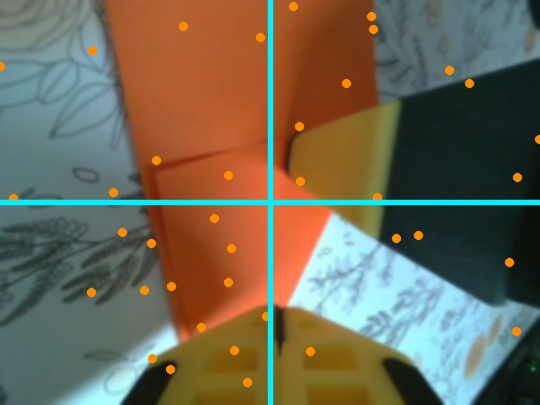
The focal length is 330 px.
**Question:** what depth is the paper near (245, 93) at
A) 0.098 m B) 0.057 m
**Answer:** A)

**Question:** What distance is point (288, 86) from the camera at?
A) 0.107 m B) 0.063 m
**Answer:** A)

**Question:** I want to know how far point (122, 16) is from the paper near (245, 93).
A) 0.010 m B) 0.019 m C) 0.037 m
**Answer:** C)

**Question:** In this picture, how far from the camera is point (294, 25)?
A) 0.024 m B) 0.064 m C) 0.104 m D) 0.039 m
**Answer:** C)

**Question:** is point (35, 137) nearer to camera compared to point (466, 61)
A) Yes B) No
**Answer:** A)

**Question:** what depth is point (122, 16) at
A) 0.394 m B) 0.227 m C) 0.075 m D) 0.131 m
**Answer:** C)

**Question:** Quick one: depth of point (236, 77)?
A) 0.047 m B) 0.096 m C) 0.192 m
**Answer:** B)

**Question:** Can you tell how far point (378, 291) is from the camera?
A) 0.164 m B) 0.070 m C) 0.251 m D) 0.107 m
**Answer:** A)

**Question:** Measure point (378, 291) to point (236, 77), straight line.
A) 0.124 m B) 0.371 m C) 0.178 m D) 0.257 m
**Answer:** A)

